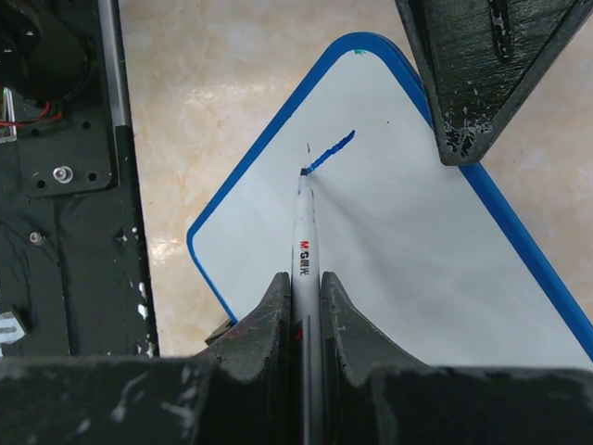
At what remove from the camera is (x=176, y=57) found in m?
0.324

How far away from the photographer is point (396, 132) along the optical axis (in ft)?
0.488

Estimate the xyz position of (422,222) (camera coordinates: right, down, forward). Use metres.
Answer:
(0.050, 0.000, 0.156)

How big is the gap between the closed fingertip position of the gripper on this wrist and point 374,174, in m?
0.052

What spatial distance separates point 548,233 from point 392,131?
222mm

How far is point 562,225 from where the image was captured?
0.297m

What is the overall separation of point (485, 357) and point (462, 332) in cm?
1.3

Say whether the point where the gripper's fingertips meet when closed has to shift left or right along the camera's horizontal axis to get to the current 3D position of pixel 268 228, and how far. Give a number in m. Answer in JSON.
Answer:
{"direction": "left", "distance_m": 0.021}

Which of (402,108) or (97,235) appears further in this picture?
(97,235)

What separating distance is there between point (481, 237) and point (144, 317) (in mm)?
266

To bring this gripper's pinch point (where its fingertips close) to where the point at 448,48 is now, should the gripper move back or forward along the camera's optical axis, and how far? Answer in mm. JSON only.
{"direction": "back", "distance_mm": 37}

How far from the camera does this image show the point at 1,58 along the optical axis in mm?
231

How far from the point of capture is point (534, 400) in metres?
0.031

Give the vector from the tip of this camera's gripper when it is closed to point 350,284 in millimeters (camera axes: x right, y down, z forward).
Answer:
(22, 9, 47)

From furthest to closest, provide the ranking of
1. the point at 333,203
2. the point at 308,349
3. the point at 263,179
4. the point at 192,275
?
the point at 192,275 → the point at 263,179 → the point at 333,203 → the point at 308,349

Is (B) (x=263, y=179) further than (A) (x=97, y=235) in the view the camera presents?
No

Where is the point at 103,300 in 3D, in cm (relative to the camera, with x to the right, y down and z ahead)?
(-15.0, 6.1, 32.0)

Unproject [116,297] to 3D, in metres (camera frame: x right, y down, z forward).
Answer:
(-0.140, 0.058, 0.320)

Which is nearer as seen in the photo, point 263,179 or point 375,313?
point 375,313

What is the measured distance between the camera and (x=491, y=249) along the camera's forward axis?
13.8 cm

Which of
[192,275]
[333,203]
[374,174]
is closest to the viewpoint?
[374,174]

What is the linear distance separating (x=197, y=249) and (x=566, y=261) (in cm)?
27.9

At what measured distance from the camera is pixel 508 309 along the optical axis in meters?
0.143

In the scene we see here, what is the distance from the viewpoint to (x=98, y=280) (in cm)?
32.1

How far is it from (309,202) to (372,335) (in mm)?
83

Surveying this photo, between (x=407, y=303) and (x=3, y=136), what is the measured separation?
33.5cm

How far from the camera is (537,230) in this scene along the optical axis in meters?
0.298
